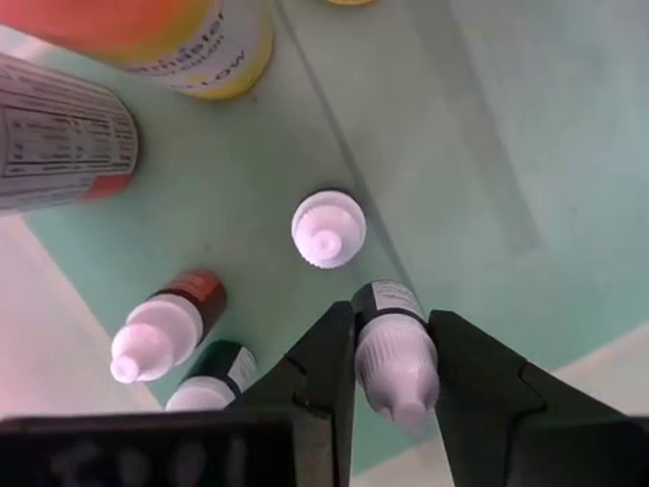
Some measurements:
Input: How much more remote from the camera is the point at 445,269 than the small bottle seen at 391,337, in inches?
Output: 2.1 inches
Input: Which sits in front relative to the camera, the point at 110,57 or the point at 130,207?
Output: The point at 110,57
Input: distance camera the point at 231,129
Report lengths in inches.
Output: 5.2 inches
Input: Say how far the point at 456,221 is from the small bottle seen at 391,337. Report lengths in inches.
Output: 2.5 inches
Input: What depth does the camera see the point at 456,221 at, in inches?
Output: 5.3 inches
